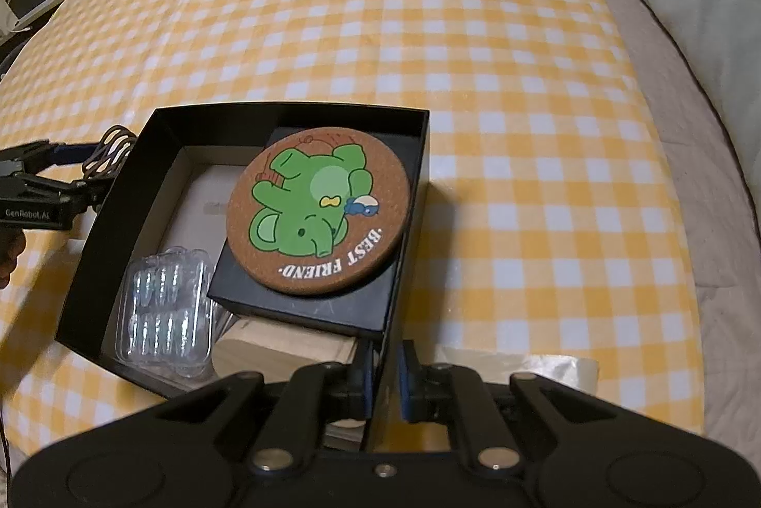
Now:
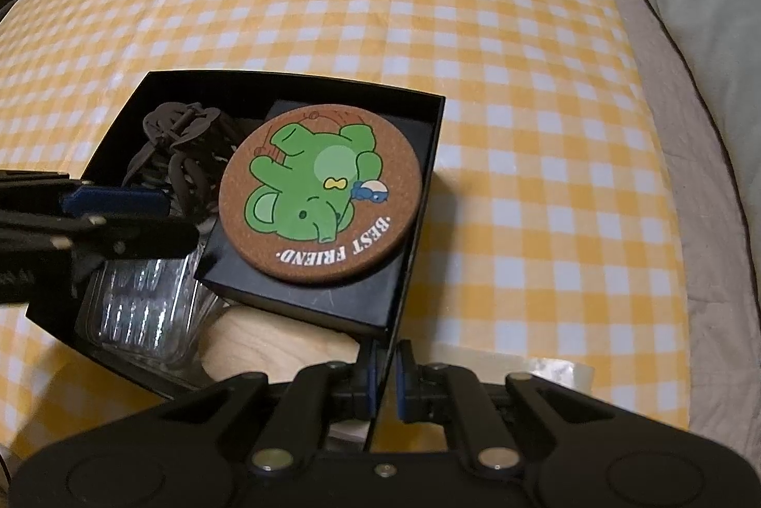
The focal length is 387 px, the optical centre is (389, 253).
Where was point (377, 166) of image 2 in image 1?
[368, 182]
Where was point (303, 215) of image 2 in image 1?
[302, 232]
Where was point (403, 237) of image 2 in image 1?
[395, 246]
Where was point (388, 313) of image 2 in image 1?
[383, 318]
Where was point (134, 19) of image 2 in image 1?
[140, 58]
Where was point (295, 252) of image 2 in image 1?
[296, 267]
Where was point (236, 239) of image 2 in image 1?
[243, 258]
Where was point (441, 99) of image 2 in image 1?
[425, 113]
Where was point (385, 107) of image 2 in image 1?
[374, 125]
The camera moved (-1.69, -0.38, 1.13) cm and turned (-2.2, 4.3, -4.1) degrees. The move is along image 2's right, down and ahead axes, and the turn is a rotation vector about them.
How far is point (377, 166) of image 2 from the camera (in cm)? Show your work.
Same point in image 1: (368, 182)
Lens distortion: small
With the camera's turn undone = (368, 182) rotated by (2.2, -4.3, 4.1) degrees = (344, 164)
Parallax in x = 344 - 377 = -33 px
Pixels from centre = 344 - 389 = -45 px
Depth = (focal length * move right - pixels from centre * move ahead) / parallax = (387 * (-1.69) - (-45) * 1.13) / (-33) = (-654.03 - (-50.85)) / (-33) = -603.18 / (-33) = 18.3 cm
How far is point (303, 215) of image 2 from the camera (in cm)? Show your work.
Same point in image 1: (302, 232)
Lens distortion: small
With the camera's turn undone = (302, 232) rotated by (2.2, -4.3, 4.1) degrees = (273, 209)
Parallax in x = 273 - 303 = -30 px
Pixels from centre = 273 - 389 = -116 px
Depth = (focal length * move right - pixels from centre * move ahead) / parallax = (387 * (-1.69) - (-116) * 1.13) / (-30) = (-654.03 - (-131.08)) / (-30) = -522.95 / (-30) = 17.4 cm
